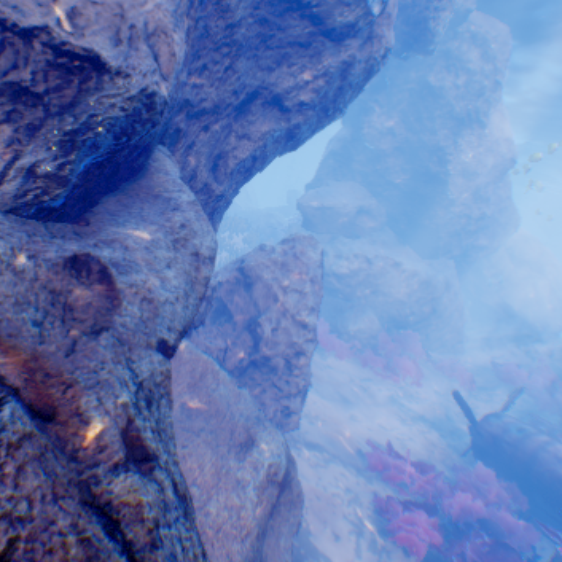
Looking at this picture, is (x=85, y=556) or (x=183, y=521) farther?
(x=183, y=521)

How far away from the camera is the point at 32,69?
380 cm

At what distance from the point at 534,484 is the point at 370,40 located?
10.3 metres

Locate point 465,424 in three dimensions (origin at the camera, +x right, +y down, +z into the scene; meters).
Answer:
(4.91, 3.69, 15.33)

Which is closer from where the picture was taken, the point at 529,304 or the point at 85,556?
the point at 85,556

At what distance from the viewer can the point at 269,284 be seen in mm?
10661

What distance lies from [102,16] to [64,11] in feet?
1.11

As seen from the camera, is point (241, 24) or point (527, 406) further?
point (527, 406)

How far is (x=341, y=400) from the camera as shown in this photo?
15039mm

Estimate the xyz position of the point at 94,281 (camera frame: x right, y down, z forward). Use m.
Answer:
(-1.52, -0.02, 4.06)

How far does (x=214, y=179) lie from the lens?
25.9 ft

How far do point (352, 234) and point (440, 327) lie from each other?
503cm

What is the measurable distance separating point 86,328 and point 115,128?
178 centimetres

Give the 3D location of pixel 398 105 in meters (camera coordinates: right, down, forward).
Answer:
(4.63, -7.00, 19.78)

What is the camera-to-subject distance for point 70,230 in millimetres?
4321

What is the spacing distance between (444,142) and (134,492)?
762 inches

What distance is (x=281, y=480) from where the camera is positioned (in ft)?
23.2

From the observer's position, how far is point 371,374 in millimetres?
17574

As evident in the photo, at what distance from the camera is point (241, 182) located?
8829 millimetres

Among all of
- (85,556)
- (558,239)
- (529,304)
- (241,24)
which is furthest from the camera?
(558,239)

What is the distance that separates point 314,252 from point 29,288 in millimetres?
8253

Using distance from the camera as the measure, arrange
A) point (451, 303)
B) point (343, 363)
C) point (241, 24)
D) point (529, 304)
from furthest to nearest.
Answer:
point (529, 304) → point (451, 303) → point (343, 363) → point (241, 24)

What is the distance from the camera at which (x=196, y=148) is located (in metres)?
7.22
